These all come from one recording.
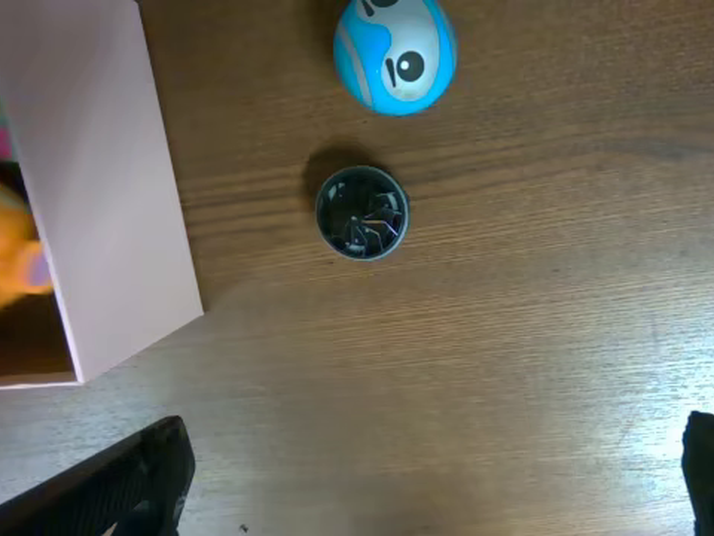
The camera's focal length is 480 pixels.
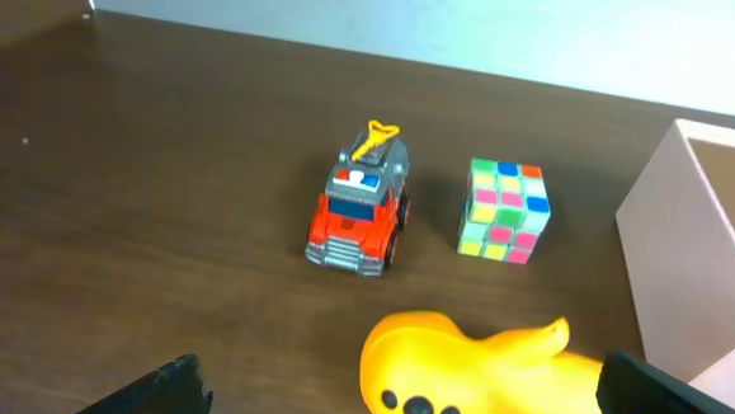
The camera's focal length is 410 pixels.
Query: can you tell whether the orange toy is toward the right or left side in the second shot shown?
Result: right
